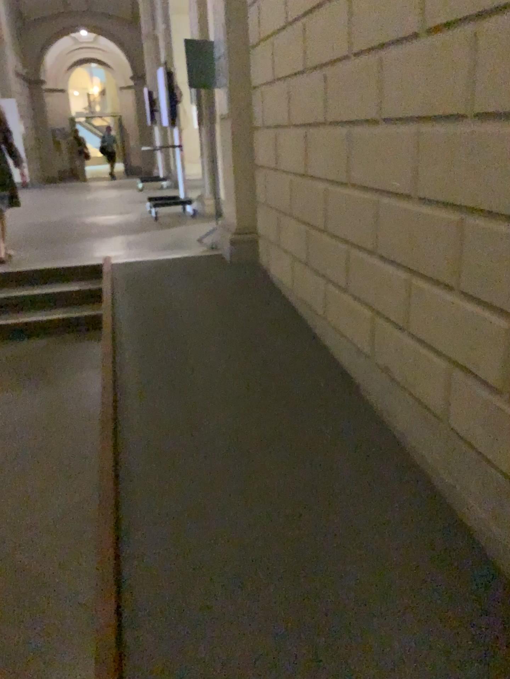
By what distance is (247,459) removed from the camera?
8.05 feet

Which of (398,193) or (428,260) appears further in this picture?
(398,193)

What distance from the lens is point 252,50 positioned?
14.3ft

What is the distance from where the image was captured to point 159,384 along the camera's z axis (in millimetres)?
3049

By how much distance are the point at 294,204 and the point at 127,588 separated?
2.61 meters

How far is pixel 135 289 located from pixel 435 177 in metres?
2.85

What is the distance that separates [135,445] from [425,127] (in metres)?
1.76

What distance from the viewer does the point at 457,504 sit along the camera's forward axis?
2080 mm

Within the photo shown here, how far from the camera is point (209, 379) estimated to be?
309cm

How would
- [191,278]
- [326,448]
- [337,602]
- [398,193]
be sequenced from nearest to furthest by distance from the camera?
[337,602] < [398,193] < [326,448] < [191,278]

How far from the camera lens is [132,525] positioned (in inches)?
82.9

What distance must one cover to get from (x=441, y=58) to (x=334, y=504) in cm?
162

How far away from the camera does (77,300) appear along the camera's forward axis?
491 cm

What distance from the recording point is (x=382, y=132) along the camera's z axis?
239 cm

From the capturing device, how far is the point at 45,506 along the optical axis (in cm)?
240

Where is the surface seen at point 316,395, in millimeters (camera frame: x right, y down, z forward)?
(317, 323, 2922)

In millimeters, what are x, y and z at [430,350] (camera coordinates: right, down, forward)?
(683, 70, 2219)

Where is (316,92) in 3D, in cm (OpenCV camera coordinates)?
(34, -129, 310)

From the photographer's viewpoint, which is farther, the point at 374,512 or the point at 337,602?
the point at 374,512

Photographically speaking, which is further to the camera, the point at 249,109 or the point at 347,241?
the point at 249,109

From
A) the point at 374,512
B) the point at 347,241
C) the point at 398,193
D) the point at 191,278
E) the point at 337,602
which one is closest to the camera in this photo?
the point at 337,602

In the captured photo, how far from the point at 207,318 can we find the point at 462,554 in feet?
7.62

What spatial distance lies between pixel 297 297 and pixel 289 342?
0.52 m
